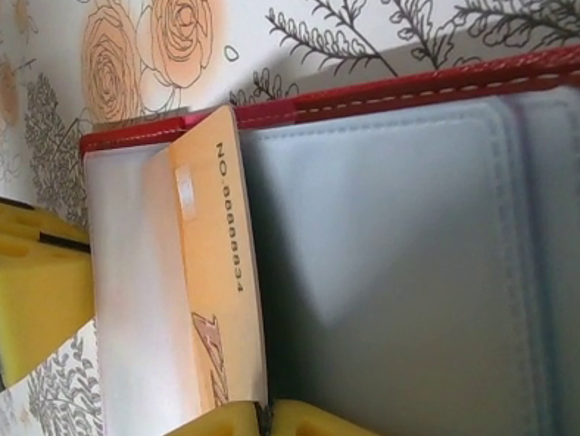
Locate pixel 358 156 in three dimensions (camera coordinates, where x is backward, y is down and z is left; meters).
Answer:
(-0.080, -0.008, -0.009)

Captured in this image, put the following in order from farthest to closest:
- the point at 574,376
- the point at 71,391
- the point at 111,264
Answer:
the point at 71,391, the point at 111,264, the point at 574,376

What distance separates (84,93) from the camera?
0.171m

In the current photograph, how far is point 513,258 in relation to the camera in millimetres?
65

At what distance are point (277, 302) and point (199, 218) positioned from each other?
0.072ft

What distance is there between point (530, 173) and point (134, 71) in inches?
4.27

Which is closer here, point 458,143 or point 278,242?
point 458,143

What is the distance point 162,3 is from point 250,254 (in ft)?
0.228

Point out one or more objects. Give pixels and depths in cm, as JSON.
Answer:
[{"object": "pale grey-blue panel", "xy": [401, 299], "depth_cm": 7.8}]

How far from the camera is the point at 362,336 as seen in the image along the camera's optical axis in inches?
3.34

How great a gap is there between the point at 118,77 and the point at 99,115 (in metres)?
0.019

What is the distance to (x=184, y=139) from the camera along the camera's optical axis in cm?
10.8

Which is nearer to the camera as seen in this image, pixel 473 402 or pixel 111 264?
pixel 473 402

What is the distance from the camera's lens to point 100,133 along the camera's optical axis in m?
0.157

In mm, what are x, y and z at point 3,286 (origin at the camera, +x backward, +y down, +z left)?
(-141, 17, 72)

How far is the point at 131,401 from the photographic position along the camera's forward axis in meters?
0.156

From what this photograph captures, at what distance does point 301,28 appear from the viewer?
96 mm

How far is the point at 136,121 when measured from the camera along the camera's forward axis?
5.80 inches
